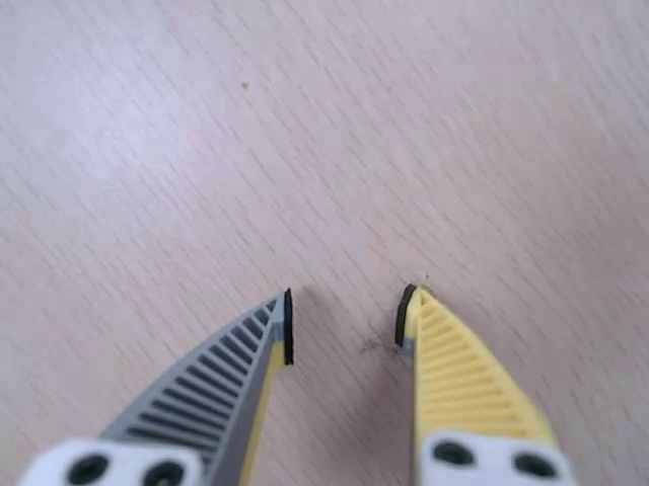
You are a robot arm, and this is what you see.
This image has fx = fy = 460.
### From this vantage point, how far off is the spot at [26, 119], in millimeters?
The camera is 122 mm from the spot at [26, 119].

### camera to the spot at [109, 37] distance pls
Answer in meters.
0.118 m or so.

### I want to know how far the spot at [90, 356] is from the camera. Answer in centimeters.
I'd say 13.2 cm.

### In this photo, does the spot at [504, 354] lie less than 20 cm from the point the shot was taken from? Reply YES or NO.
YES.

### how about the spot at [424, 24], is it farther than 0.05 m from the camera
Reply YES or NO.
YES.

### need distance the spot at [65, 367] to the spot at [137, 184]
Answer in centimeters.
It's about 5.8 cm.

